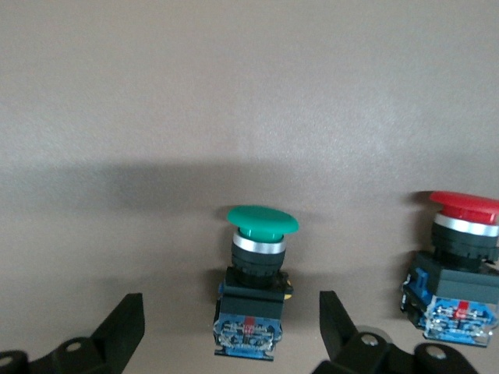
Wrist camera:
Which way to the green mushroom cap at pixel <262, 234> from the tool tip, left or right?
I'm going with right.
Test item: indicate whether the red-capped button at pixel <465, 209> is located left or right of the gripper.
Right, I think.
